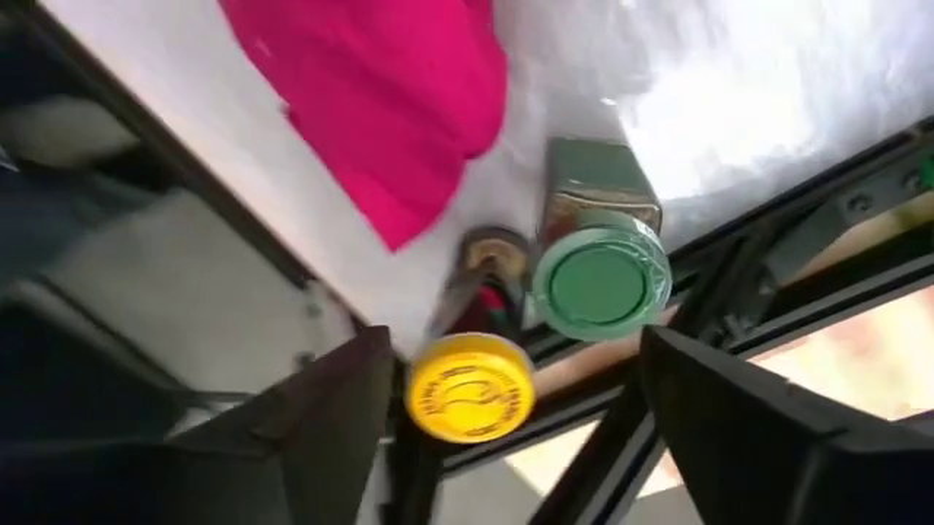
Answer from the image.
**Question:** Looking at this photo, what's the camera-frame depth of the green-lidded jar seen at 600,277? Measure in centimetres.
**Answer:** 15cm, roughly.

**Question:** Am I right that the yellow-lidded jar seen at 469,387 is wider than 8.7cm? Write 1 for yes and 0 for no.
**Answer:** 0

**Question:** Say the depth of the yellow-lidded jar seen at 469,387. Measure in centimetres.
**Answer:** Roughly 18cm.

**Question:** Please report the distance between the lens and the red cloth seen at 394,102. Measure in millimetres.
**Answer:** Close to 183mm.

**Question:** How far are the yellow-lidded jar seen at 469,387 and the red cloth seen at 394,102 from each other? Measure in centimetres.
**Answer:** The distance is about 11cm.

